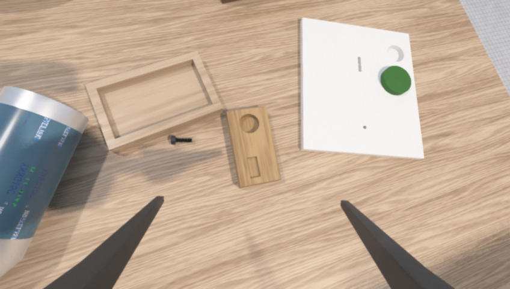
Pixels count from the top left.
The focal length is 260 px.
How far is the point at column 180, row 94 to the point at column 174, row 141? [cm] Around 5.3 centimetres.
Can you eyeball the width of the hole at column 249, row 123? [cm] Around 2.2 centimetres.
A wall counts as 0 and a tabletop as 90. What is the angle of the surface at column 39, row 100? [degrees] Around 68°.
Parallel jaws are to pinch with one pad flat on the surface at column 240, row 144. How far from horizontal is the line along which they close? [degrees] Around 90°.
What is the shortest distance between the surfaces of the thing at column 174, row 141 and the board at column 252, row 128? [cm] Around 4.0 centimetres.
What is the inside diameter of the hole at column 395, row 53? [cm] Around 2.5 centimetres.
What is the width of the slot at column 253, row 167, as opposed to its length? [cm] Around 1.1 centimetres.
